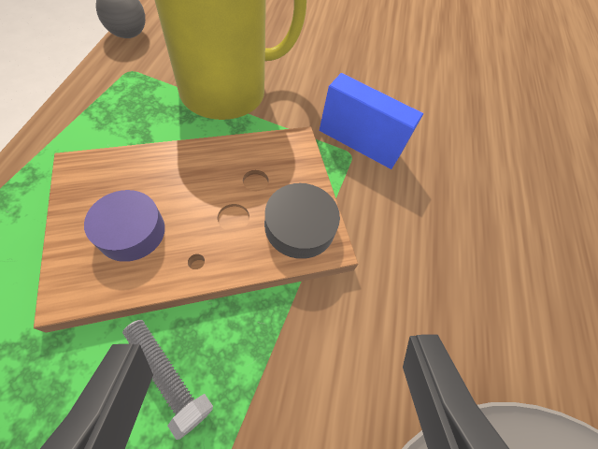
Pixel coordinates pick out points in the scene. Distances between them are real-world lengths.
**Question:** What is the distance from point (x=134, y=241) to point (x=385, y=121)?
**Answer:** 18 cm

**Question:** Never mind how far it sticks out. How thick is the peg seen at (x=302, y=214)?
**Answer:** 5 cm

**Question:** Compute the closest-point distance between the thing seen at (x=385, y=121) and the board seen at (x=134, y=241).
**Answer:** 1 cm

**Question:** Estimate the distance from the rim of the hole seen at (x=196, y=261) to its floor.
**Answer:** 1 cm

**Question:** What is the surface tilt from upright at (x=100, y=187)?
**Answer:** 90 degrees

